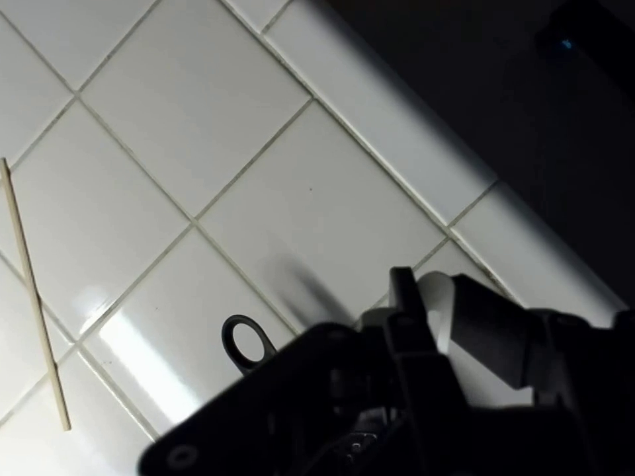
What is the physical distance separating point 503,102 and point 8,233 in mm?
1043

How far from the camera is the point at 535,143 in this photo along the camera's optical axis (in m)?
1.081

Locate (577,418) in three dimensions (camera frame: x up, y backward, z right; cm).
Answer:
(-3.0, -7.8, 4.3)

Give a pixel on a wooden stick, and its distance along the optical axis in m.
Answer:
(32, 284), 0.327 m

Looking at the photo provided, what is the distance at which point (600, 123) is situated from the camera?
41.01 inches

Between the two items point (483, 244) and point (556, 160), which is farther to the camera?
point (556, 160)

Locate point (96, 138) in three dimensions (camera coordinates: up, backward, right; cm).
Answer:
(6.3, -31.6, -13.8)

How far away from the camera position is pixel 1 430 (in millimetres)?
336

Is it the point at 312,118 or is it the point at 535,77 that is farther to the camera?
the point at 535,77

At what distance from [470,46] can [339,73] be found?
979 mm

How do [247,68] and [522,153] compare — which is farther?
[522,153]

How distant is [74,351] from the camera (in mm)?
322

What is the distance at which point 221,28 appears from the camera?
0.966ft

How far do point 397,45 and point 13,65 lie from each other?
3.223ft

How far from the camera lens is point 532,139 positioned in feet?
3.553

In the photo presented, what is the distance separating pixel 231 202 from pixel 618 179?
3.391 ft

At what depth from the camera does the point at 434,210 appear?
0.267m

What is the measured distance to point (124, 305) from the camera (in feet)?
1.028
